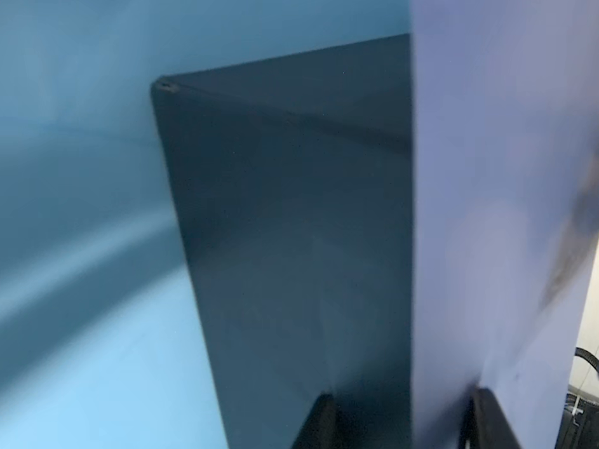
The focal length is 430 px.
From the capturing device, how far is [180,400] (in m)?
0.13

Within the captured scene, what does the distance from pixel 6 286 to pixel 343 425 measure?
2.65 inches

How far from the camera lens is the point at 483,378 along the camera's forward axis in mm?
87

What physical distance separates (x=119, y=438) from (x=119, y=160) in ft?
0.21

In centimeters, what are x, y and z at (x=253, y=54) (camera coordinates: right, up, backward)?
(-1.1, 4.1, -11.2)

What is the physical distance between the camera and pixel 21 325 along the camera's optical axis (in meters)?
0.10

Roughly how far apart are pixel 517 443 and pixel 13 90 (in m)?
0.10

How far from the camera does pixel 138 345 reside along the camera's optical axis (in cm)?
11.7

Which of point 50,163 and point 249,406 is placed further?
point 249,406

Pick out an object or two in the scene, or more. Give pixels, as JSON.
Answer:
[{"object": "dark navy gift box", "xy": [282, 220]}]

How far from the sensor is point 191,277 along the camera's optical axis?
119 millimetres

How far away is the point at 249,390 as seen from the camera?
0.386ft

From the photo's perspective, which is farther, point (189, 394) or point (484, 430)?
point (189, 394)

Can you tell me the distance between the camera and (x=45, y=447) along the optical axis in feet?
0.36

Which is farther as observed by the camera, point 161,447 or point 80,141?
point 161,447

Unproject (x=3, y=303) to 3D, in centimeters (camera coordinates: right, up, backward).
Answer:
(-5.3, -1.3, -9.6)

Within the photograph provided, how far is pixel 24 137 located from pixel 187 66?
33 mm

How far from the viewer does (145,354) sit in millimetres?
119
